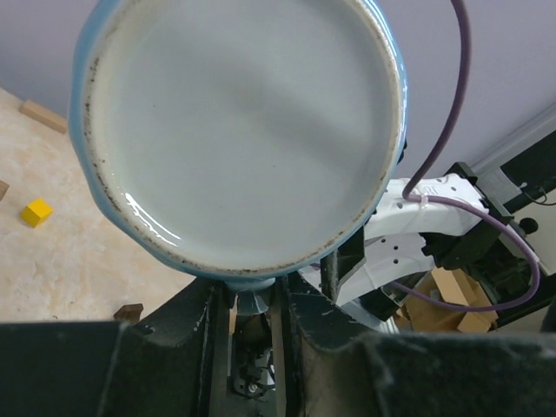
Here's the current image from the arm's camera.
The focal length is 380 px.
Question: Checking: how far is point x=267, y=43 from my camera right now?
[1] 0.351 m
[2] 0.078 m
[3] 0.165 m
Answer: [2]

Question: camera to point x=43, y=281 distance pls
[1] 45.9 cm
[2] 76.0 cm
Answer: [1]

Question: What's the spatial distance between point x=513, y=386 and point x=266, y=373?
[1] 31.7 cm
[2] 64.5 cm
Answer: [2]

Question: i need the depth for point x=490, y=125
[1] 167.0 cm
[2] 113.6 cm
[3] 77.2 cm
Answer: [3]

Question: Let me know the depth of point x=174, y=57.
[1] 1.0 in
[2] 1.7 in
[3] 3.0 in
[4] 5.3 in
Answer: [3]

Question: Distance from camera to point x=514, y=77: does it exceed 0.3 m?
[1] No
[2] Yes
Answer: [2]

